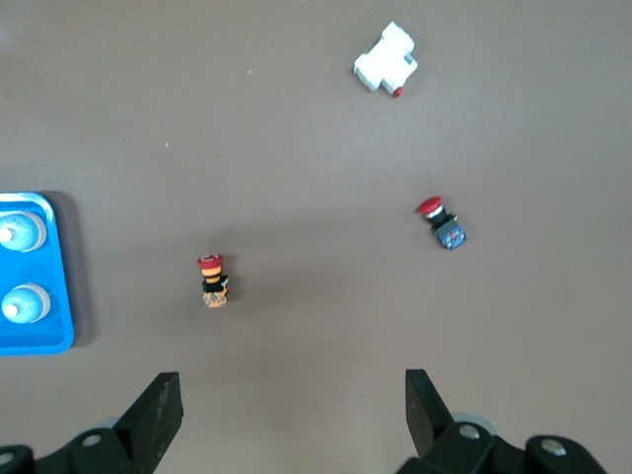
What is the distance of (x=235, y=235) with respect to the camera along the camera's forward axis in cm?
60.4

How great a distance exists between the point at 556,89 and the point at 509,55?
85mm

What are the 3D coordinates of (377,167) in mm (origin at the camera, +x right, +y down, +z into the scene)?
(90, -107, 577)

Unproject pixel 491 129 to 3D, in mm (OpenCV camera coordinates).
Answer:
(255, -160, 560)

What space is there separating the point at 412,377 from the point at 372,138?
474mm

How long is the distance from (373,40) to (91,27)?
416 mm

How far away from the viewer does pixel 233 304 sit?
624 mm

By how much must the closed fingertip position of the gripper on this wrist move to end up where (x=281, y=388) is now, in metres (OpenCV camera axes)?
(-0.051, 0.195, 0.484)

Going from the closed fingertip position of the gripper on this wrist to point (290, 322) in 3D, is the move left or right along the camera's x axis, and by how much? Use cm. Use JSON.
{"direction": "left", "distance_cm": 3.4}

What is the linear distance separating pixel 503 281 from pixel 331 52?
0.437 metres

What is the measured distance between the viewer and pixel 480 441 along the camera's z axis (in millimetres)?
99

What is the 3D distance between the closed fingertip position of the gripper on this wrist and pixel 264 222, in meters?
0.449

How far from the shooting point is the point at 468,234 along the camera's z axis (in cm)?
58.9

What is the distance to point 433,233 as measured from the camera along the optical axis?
1.937 feet

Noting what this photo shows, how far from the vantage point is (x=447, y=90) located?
553 millimetres

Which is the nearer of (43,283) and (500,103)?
(500,103)

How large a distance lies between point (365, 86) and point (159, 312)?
0.486 metres

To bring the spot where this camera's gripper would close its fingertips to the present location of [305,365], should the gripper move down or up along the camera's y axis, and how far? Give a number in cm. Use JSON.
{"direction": "down", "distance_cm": 15.3}

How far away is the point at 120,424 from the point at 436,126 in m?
0.553

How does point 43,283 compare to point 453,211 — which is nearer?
point 453,211

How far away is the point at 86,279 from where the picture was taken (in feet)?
2.060

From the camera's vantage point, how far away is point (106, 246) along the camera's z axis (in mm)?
616

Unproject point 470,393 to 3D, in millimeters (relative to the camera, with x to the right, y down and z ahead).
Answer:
(255, 260, 636)

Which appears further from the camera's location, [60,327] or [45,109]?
[60,327]

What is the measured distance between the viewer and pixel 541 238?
585mm
